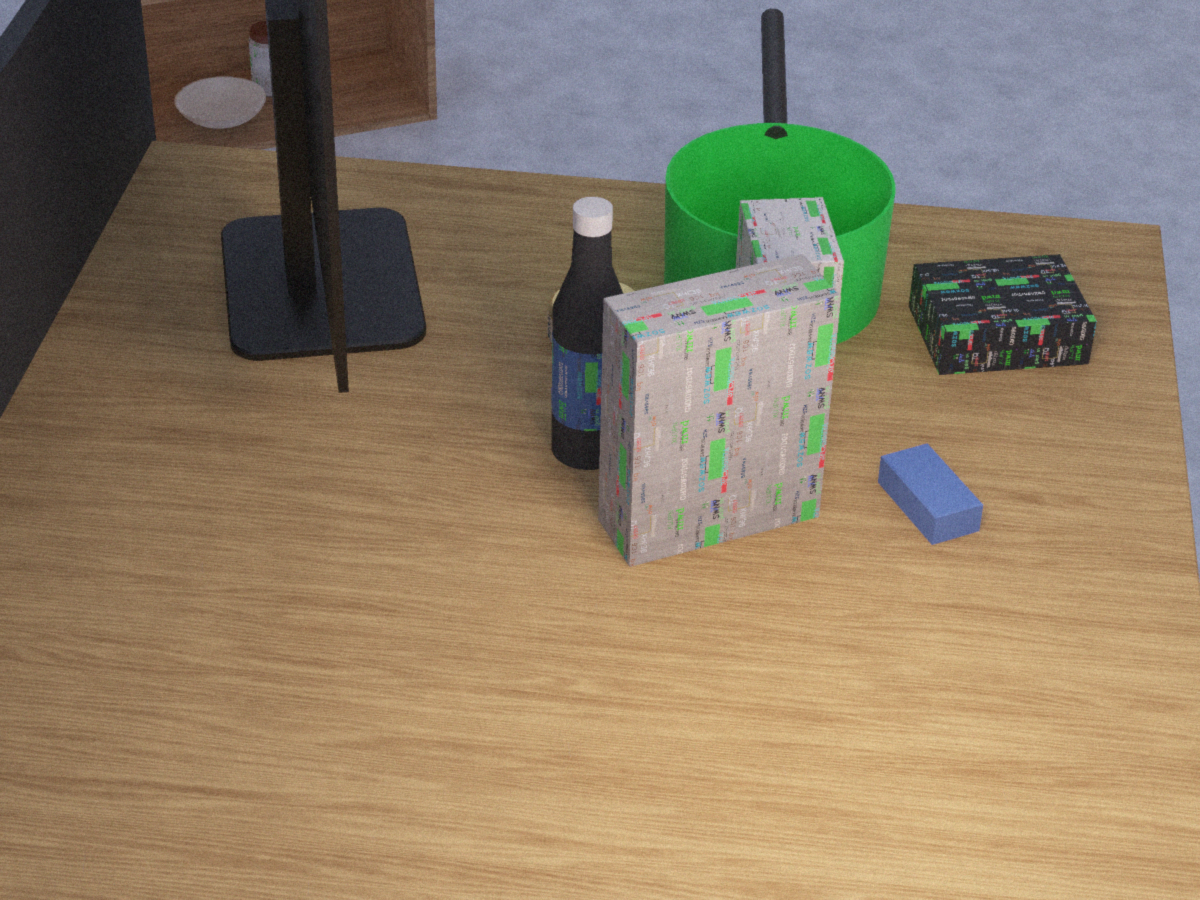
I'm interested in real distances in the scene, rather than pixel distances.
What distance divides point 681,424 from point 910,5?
2.688 metres

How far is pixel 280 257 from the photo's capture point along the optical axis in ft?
7.000

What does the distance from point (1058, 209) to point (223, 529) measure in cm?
219.0

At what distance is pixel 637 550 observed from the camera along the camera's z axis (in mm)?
1812

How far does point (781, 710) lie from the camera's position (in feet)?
5.572

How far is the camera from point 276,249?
2144 mm

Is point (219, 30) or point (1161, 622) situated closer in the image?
point (1161, 622)

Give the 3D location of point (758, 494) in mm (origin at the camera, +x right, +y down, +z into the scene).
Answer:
(123, 34, 1829)

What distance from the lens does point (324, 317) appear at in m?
2.060

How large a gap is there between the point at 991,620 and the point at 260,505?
577 millimetres

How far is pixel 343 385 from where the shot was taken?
6.031 feet

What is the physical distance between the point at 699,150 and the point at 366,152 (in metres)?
1.792

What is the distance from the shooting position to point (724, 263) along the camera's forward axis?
200.5 cm

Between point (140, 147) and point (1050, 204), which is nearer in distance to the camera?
point (140, 147)

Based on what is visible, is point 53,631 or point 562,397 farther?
point 562,397

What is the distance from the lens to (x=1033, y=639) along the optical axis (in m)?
1.763

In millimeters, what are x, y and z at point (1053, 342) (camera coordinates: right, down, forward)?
(388, -92, 2022)
